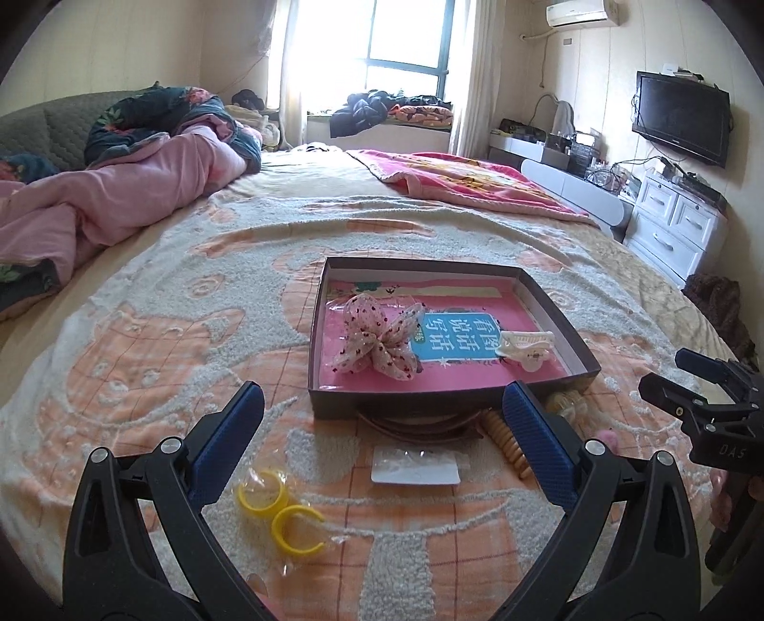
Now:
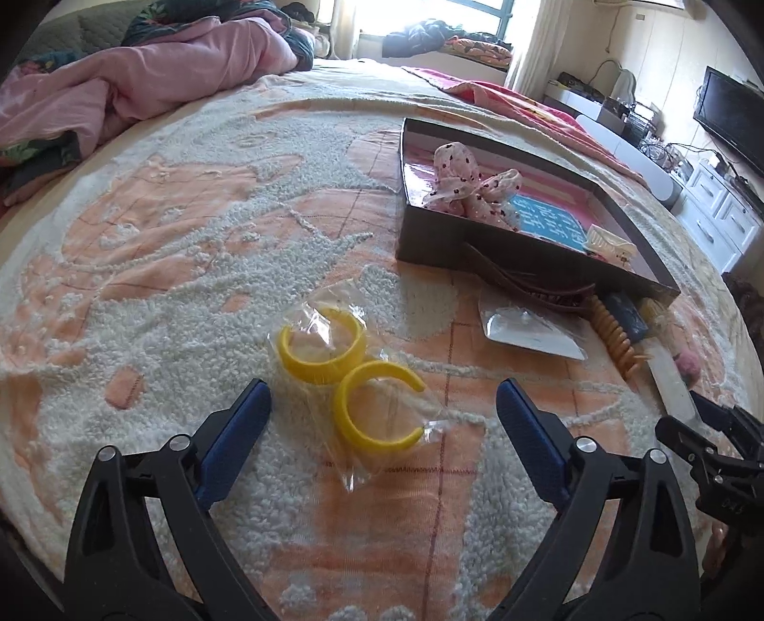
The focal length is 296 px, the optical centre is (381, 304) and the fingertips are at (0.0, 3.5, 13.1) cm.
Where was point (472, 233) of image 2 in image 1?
[363, 402]
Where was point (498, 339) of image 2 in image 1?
[383, 481]
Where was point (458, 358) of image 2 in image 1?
[356, 493]
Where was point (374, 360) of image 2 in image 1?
[294, 503]
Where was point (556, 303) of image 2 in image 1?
[444, 436]
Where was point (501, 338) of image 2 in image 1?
[385, 479]
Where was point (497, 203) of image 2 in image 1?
[398, 348]
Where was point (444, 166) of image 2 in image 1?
[352, 319]
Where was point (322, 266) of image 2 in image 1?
[261, 434]
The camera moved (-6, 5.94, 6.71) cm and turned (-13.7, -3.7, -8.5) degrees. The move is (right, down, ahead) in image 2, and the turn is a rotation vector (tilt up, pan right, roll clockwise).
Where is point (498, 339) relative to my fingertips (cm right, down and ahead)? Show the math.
Same point in image 1: (383, 481)
Lens distortion: too large to triangulate
Depth ≈ 13.6 cm
Right of the camera ≈ 5.8 cm
Down from the camera ≈ 1.7 cm
Offset = (right, down, depth) − fingertips = (5.8, 1.7, 13.6) − (0.0, 3.5, 13.1) = (5.8, -1.8, 0.5) cm
Would the fingertips close on that exact spot? no
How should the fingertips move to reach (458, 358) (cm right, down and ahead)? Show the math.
Same point in image 1: (356, 493)
Lens distortion: too large to triangulate
Depth ≈ 13.9 cm
Right of the camera ≈ 3.8 cm
Down from the camera ≈ 2.6 cm
Offset = (right, down, depth) − fingertips = (3.8, 2.6, 13.9) − (0.0, 3.5, 13.1) = (3.8, -0.9, 0.8) cm
Would the fingertips close on that exact spot? maybe
